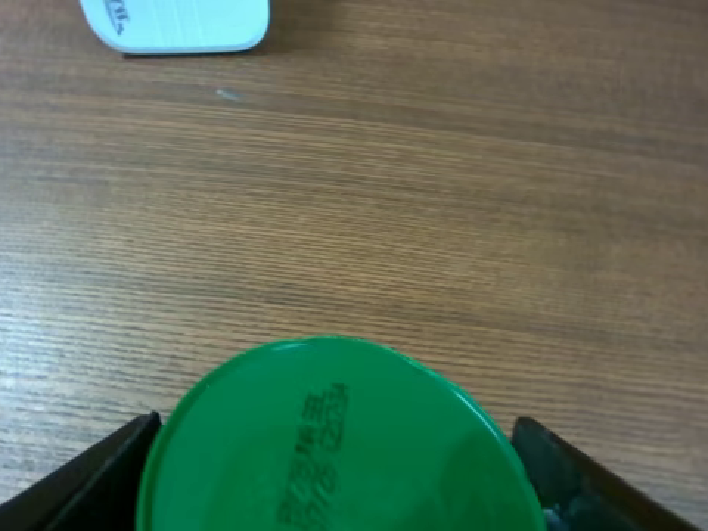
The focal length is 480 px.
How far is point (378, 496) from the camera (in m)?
0.07
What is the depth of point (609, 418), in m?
0.17
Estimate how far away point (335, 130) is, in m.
0.23
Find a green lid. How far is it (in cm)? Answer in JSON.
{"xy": [322, 440], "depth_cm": 7.8}
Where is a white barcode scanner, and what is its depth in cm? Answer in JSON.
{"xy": [142, 27], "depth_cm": 23.8}
